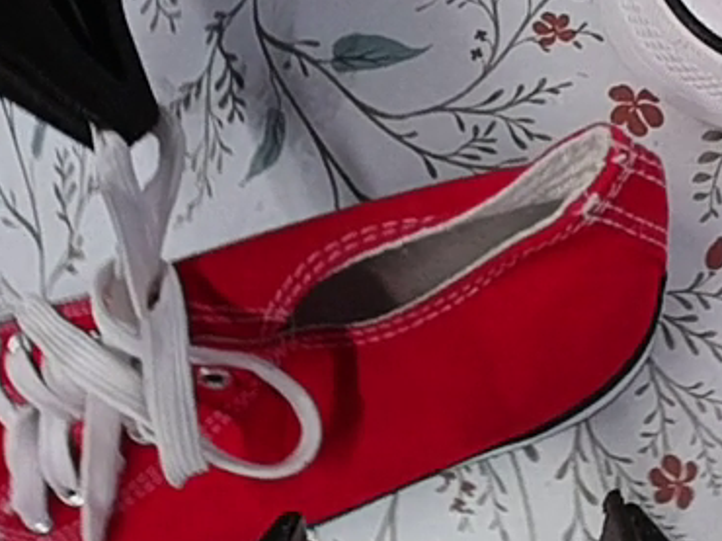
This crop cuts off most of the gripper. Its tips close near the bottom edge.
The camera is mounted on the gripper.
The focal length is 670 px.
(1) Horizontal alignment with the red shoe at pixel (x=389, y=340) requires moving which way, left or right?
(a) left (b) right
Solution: a
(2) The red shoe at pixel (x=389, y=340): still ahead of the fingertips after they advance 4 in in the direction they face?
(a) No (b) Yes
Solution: a
